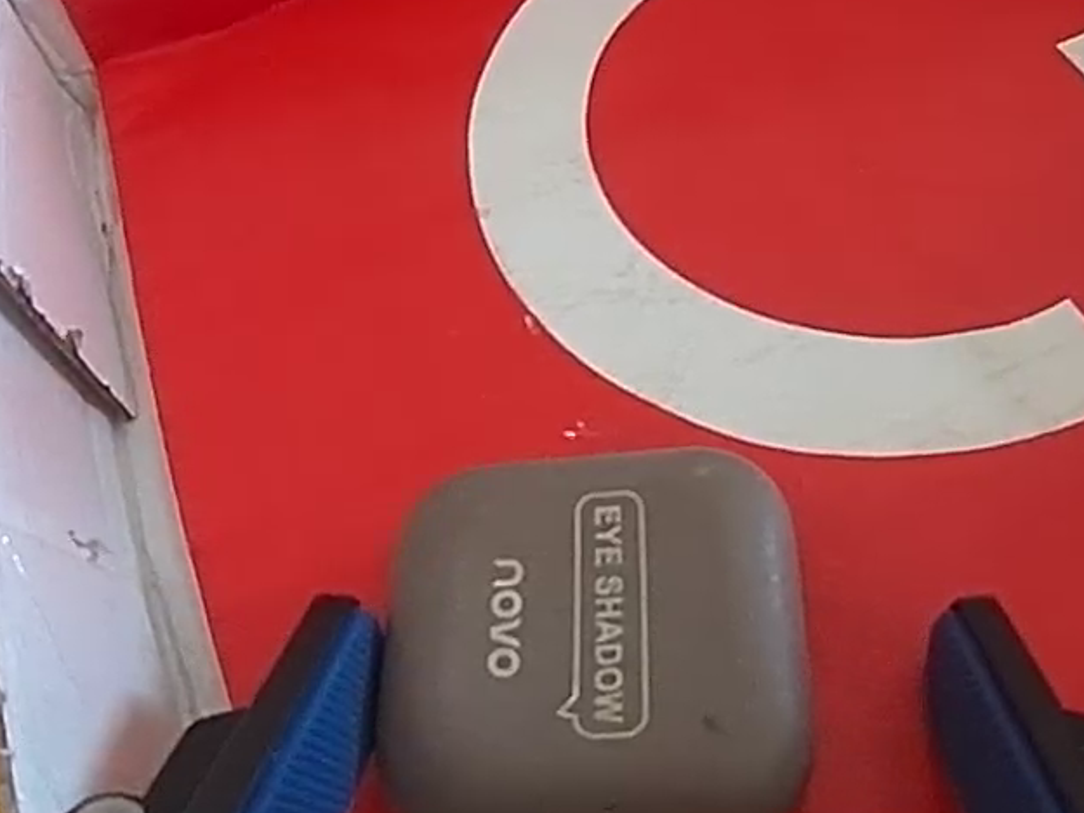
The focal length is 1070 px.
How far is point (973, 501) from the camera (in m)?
0.138
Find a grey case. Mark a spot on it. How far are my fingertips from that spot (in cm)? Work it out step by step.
Where the fingertips would meet: at (651, 623), depth ≈ 13.1 cm
Grey case: at (598, 626), depth ≈ 11.2 cm
Ahead = object depth − fingertip depth = 11.2 − 13.1 = -1.9 cm
Right of the fingertips ≈ -0.6 cm
Down from the fingertips ≈ -0.5 cm
Straight-line distance = √(ahead² + right² + down²) = √((-1.9)² + (-0.6)² + (-0.5)²) = 2.1 cm
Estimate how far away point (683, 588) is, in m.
0.114
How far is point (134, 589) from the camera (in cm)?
13.5
